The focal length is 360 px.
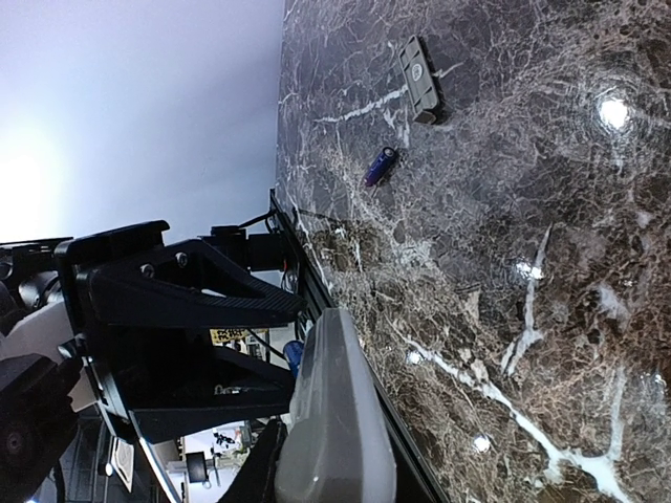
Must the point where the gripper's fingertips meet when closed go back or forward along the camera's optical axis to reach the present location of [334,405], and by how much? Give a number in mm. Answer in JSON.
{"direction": "back", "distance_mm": 25}

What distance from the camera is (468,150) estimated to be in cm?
16.6

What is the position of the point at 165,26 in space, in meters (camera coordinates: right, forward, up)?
(-0.306, 0.546, 0.431)

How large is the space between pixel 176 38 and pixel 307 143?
1.266 feet

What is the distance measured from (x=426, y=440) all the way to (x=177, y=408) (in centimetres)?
17.0

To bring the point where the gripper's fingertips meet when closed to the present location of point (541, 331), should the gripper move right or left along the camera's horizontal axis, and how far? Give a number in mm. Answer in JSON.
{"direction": "right", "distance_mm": 89}

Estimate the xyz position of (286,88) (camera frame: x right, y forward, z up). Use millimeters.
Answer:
(-66, 566, 278)

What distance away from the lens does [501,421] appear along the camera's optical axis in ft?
0.488

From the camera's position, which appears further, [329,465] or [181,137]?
[181,137]

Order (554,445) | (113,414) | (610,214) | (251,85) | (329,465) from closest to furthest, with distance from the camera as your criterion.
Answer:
(329,465) < (610,214) < (554,445) < (113,414) < (251,85)

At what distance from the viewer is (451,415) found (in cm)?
19.0

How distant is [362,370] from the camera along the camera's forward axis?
0.284 feet

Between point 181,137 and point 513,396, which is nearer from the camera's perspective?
point 513,396

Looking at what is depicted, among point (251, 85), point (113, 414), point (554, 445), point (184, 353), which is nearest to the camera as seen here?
point (554, 445)

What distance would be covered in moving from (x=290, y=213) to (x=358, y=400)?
1.695ft

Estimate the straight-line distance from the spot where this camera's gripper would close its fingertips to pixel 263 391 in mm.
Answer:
48

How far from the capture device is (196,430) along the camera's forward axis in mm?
127

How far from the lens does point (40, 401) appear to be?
8.5 cm

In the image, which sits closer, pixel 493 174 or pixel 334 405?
pixel 334 405

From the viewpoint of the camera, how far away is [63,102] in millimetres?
544

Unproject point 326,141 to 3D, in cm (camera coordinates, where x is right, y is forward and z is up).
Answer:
(0.1, 38.2, 12.1)

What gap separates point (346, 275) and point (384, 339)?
0.300 ft

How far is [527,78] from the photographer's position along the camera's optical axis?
0.398 ft

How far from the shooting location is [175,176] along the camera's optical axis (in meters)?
0.687

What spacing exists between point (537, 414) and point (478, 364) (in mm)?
45

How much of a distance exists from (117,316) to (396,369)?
7.96 inches

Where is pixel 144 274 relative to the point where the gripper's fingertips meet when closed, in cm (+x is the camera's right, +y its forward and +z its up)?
(-7.1, 3.4, 4.4)
